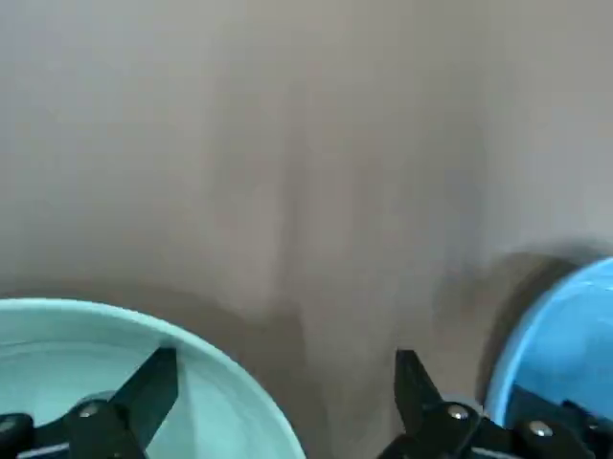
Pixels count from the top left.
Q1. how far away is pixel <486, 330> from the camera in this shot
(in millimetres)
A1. 198 mm

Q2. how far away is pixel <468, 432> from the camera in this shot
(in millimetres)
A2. 88 mm

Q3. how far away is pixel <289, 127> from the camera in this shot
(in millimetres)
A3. 169 mm

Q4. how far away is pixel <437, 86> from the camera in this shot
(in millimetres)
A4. 193 mm

